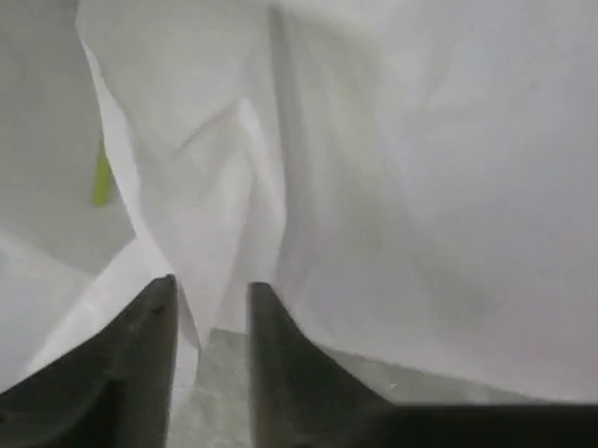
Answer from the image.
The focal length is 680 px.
Check the photo: how much farther is the spot at column 153, row 207 than the spot at column 271, row 349? In m, please. A rough figure will do. Answer in JSON.
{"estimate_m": 0.12}

Looking at this photo, what's the depth of the spot at column 274, row 120? In m, please. A rough figure will do. Answer in JSON.
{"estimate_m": 0.20}

How far is the spot at column 84, row 53 from me, looking through this camera? In m, please. A rough figure will do. Answer in JSON.
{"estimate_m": 0.21}

As seen in the photo, which lies farther from the camera: the spot at column 346, row 181 or the spot at column 475, row 13? Answer in JSON.
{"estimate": "spot at column 346, row 181"}

how far between the spot at column 346, row 181 and the spot at column 84, row 53
In m, please. A rough figure will do. Answer in JSON.
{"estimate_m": 0.09}

